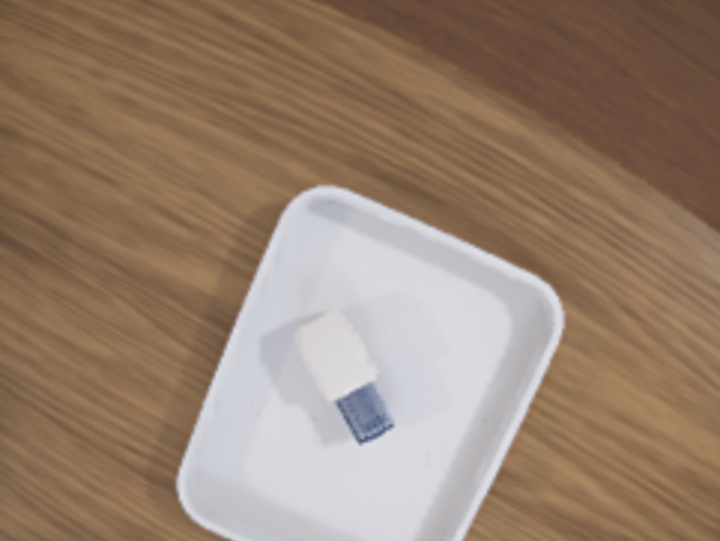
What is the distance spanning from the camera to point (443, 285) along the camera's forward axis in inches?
7.12

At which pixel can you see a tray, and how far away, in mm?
[434,384], 180 mm

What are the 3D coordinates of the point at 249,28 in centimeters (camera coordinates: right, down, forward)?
(-3.6, -7.9, 19.0)

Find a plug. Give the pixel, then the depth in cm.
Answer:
(345,375), 16.9 cm

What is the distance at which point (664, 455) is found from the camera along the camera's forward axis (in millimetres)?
178

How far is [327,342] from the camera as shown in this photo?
16.9 centimetres

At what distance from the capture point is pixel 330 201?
0.602 ft

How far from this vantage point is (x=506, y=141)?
0.184 metres

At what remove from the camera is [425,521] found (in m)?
0.178

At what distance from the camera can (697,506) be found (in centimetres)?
17.6

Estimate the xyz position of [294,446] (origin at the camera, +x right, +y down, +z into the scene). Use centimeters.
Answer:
(-2.0, 5.3, 18.1)

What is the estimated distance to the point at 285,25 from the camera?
189 mm
